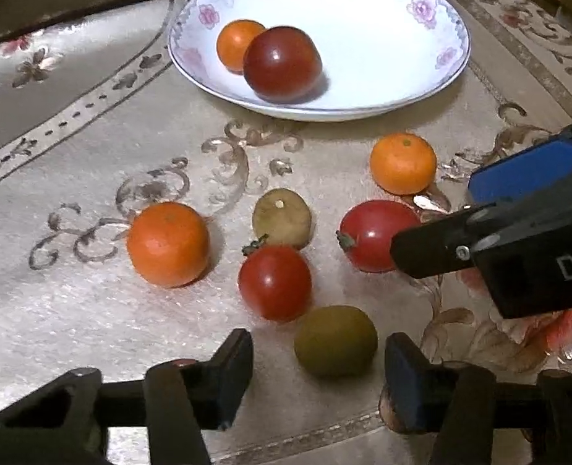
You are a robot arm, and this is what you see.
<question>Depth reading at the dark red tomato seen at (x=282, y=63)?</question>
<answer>21.8 cm</answer>
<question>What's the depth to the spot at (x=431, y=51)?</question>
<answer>25.8 cm</answer>
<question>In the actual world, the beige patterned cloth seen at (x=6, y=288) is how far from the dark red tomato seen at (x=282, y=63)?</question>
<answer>17.1 cm</answer>
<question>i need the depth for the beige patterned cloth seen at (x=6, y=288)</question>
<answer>18.4 cm</answer>
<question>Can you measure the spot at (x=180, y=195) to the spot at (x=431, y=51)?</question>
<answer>17.3 cm</answer>
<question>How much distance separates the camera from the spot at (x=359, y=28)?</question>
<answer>28.7 cm</answer>
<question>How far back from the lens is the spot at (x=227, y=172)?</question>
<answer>22.6 cm</answer>
